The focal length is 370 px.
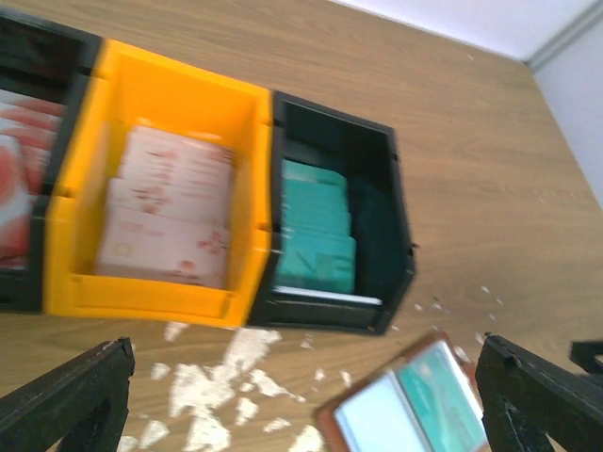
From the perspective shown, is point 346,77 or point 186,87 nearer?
point 186,87

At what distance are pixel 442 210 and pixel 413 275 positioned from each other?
0.623ft

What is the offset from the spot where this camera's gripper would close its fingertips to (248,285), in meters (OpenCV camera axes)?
(-0.035, 0.003, 0.150)

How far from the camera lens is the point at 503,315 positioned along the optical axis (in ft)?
1.355

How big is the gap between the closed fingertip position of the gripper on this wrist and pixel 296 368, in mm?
213

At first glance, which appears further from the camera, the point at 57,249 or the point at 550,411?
the point at 57,249

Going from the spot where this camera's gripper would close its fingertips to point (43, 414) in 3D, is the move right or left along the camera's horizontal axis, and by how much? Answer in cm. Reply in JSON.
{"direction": "left", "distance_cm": 4.6}

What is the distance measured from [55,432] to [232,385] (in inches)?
8.49

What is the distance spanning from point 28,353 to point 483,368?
0.259 meters

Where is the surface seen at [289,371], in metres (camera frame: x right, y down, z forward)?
(-0.008, 0.112, 0.291)

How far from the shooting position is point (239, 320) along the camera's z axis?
255mm

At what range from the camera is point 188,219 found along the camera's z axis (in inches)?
11.51

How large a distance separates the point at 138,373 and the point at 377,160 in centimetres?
25.9

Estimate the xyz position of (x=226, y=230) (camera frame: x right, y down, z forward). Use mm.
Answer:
(-59, 0, 299)

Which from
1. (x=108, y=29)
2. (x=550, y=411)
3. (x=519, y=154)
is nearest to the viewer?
(x=550, y=411)

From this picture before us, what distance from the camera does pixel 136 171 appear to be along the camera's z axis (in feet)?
0.950

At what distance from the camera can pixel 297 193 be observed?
34.4 cm

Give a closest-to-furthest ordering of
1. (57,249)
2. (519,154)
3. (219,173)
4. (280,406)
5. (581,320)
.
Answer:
(57,249) → (280,406) → (219,173) → (581,320) → (519,154)

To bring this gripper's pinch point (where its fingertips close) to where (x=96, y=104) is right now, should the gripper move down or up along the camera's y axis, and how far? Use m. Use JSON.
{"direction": "up", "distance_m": 0.113}

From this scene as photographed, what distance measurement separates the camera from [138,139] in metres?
0.301

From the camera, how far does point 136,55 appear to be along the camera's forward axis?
25.5 centimetres

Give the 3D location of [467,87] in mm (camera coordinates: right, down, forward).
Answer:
(269, -229, 588)

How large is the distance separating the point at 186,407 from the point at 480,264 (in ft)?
1.149

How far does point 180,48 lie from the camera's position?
377mm

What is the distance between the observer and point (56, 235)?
196mm

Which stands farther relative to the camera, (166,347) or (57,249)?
(166,347)

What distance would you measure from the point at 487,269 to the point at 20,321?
1.466 feet
